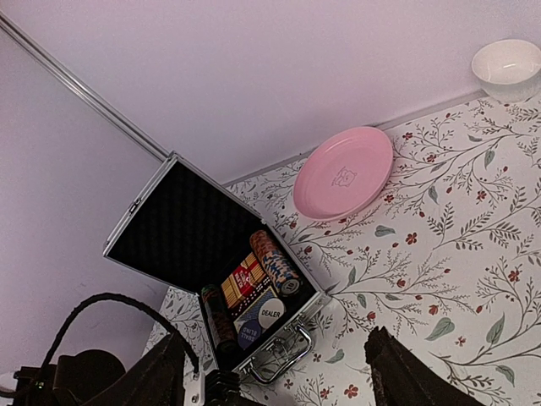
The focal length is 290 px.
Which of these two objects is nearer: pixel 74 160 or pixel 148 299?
pixel 74 160

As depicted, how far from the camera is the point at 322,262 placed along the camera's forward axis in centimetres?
41.9

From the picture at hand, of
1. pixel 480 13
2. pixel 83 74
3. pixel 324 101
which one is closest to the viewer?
pixel 480 13

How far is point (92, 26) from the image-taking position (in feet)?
1.593

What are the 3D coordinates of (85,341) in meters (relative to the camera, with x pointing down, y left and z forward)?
(0.349, 0.465, 0.560)

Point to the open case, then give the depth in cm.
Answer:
(182, 226), 45.4 cm

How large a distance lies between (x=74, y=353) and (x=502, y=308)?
32.65 inches

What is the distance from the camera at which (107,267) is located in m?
0.661

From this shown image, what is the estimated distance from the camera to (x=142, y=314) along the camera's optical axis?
2.276 feet

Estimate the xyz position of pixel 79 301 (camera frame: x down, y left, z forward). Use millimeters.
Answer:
(252, 484, 587)

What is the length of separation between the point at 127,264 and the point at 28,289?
0.363 metres

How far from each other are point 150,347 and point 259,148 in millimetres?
570

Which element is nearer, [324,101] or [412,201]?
[412,201]

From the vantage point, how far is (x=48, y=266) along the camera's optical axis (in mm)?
547

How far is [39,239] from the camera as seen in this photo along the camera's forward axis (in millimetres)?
540

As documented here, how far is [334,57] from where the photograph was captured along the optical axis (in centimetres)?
44.2

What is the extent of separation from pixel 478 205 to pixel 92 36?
80.9cm

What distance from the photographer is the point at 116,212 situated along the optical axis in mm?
708
